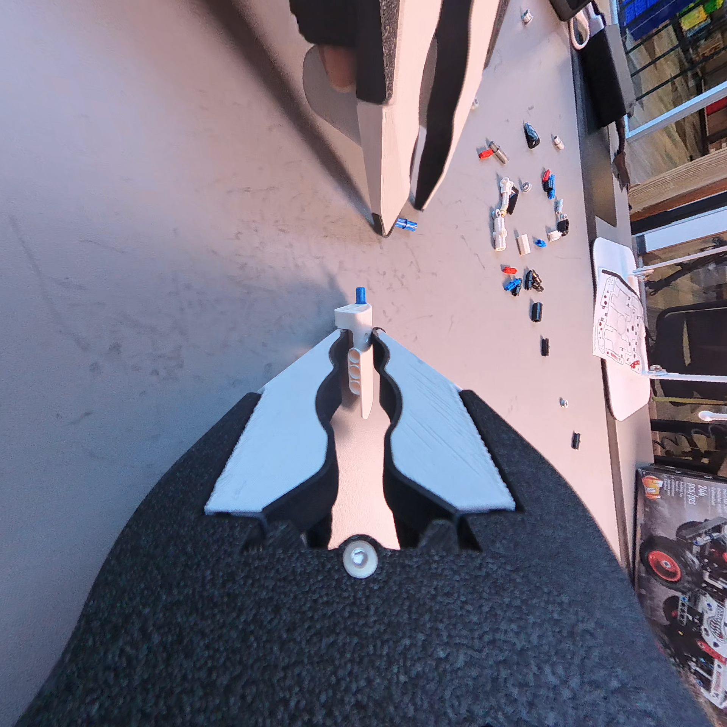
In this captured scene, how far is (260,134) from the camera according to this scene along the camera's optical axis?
138mm

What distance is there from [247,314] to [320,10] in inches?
4.61

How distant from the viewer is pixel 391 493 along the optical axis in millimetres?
75

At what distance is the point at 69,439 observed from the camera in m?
0.095

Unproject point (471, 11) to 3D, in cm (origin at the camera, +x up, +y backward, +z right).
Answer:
(13.7, -11.8, 4.2)

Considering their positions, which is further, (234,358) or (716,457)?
(716,457)

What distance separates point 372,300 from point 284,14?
143 mm

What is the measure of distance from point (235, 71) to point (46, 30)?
61 mm

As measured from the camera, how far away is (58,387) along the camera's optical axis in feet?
0.311

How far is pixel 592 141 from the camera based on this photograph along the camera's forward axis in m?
0.392

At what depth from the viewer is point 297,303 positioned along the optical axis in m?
0.143

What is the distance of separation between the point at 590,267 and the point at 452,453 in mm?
402

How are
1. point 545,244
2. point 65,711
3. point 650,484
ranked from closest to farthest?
1. point 65,711
2. point 545,244
3. point 650,484

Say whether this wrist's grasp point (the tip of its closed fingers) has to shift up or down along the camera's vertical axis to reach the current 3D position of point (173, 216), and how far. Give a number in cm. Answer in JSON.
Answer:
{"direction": "up", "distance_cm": 4.1}

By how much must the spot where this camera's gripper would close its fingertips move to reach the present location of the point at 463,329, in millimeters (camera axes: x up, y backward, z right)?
(9, -62, 70)

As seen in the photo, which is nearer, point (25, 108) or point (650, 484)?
point (25, 108)

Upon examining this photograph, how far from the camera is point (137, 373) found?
0.349 feet

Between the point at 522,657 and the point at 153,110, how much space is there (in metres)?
0.182

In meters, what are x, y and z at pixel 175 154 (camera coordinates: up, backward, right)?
(0.081, -0.117, -0.072)

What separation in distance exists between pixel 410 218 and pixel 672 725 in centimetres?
20.4

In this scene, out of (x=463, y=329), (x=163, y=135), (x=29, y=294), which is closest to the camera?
(x=29, y=294)

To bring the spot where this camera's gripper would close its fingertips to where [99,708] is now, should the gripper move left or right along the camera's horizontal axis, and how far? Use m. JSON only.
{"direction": "left", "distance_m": 0.032}

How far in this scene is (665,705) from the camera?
4.1 centimetres

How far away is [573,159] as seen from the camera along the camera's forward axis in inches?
13.78

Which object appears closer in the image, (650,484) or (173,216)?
(173,216)

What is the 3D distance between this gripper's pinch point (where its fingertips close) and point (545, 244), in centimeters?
23.7

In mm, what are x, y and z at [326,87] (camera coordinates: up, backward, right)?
(122, -134, -16)
